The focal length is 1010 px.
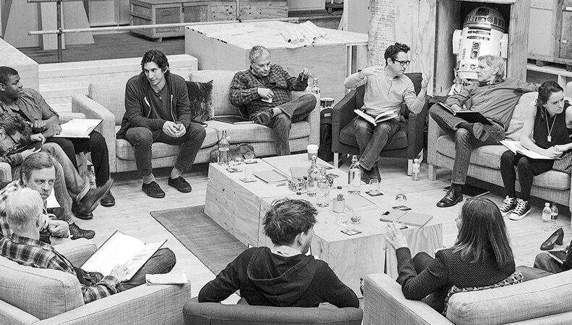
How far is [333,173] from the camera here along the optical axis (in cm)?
665

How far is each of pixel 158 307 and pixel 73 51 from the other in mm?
7717

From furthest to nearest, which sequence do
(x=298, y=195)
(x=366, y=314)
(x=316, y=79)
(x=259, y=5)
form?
1. (x=259, y=5)
2. (x=316, y=79)
3. (x=298, y=195)
4. (x=366, y=314)

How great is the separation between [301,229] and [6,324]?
122 cm

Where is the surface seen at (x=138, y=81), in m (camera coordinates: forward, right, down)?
(7.56, -1.09, -0.60)

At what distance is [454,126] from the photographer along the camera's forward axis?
24.2 ft

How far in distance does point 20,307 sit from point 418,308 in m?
1.60

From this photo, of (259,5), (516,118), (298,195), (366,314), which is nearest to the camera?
(366,314)

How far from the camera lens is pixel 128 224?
6.91 m

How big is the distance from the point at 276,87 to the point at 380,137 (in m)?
1.00

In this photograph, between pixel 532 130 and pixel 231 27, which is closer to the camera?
pixel 532 130

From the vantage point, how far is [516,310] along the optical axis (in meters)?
3.96

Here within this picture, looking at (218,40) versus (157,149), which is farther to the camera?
(218,40)

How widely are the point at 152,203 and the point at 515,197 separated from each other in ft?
8.54

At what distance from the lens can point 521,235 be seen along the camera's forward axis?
670 cm

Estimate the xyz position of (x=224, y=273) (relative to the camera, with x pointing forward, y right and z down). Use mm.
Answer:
(4108, -248, 447)

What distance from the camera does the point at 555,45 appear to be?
1087cm

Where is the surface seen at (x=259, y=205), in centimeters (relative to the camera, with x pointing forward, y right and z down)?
(620, -16, 27)

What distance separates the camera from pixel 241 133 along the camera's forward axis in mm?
7821

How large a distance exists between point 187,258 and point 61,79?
154 inches

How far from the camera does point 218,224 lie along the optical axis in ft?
22.5

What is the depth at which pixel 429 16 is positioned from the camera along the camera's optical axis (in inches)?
380

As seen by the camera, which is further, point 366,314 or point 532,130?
point 532,130
